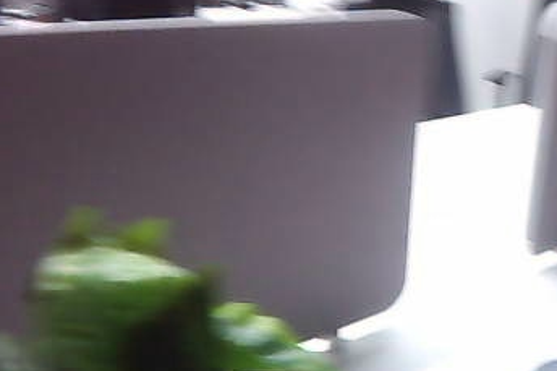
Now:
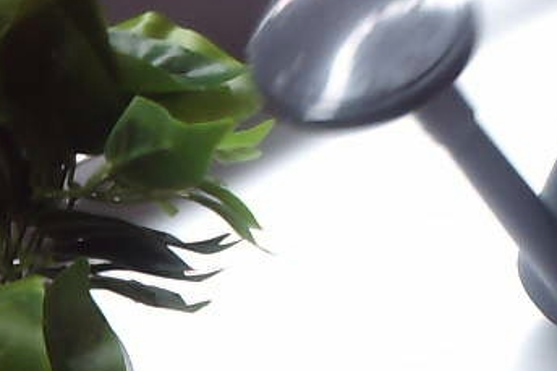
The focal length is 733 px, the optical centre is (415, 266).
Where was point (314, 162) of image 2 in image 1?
out of view
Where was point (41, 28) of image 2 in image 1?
[166, 317]
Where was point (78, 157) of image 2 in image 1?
out of view
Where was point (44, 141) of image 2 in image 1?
out of view
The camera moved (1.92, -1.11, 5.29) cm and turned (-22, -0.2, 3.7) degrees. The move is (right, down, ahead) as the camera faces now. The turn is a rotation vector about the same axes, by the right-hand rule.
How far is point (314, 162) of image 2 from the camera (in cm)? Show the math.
Match in image 1: out of view, so can't triangulate
Estimated depth ≈ 60.7 cm
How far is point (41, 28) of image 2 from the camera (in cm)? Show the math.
Match in image 1: (166, 317)
Lens distortion: small
Corrected for the turn = (166, 317) rotated by (22, 0.2, -3.7) degrees = (152, 45)
Disparity in x = 152 - 41 = 111 px
Pixels from centre = 152 - 415 = -263 px
Depth = (focal length · move right - pixels from centre · move ahead) / disparity = (733 · 1.92 - (-263) · 5.29) / 111 = (1407.36 - (-1391.27)) / 111 = 2798.63 / 111 = 25.2 cm
